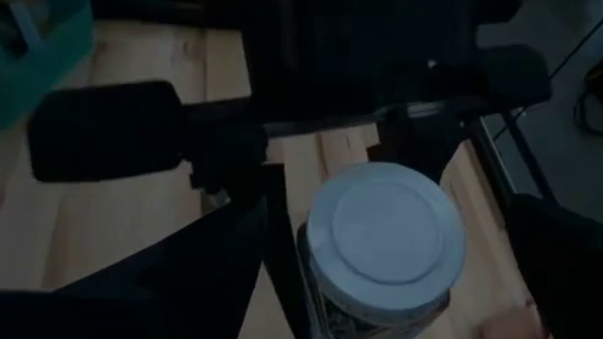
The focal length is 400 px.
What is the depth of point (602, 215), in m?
1.86
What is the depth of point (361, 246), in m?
0.11
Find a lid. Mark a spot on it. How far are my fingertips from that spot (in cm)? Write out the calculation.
Where the fingertips would meet: at (394, 207), depth ~ 10.9 cm
Lid: at (385, 238), depth ~ 11.2 cm
Ahead = object depth - fingertip depth = 11.2 - 10.9 = 0.3 cm
Right of the fingertips ~ -0.2 cm
Down from the fingertips ~ 0.9 cm
Straight-line distance = sqrt(ahead**2 + right**2 + down**2) = sqrt(0.3**2 + (-0.2)**2 + 0.9**2) = 1.0 cm
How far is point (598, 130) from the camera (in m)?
2.22
